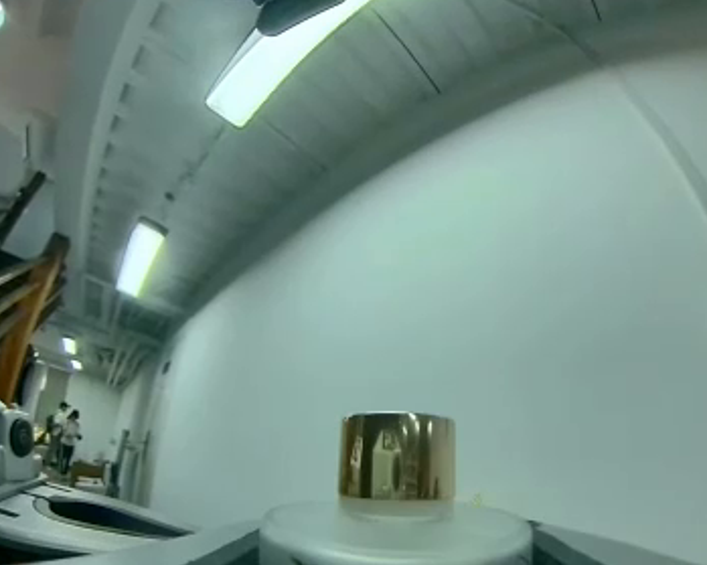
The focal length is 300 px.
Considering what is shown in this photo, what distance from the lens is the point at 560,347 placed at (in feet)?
1.42

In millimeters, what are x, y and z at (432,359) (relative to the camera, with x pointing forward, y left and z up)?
(613, -165, -159)

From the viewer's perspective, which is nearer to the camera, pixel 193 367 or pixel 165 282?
pixel 193 367

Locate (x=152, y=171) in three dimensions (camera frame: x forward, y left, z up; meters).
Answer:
(1.897, 1.298, 0.771)

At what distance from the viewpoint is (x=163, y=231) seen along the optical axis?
6.249ft

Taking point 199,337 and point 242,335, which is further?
point 199,337

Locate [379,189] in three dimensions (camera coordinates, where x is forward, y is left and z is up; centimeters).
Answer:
(119.1, -9.5, 35.8)

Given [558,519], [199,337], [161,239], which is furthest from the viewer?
[199,337]

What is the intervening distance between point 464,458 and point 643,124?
0.84 m

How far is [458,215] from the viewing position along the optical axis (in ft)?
2.60

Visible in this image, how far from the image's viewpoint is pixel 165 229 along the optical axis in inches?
75.16

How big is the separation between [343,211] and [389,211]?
0.32 meters

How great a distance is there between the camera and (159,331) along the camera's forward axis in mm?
3732

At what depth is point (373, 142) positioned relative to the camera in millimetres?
1498

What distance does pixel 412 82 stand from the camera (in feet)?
4.30

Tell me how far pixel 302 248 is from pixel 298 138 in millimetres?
644

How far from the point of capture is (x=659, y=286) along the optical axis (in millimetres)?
356

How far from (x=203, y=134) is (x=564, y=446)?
81.15 inches

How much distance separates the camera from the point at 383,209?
42.64 inches

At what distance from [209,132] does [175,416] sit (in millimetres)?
1815

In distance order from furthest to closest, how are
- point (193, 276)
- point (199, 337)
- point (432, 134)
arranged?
point (193, 276)
point (199, 337)
point (432, 134)

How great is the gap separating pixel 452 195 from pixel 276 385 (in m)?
0.84

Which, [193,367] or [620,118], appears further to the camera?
[193,367]
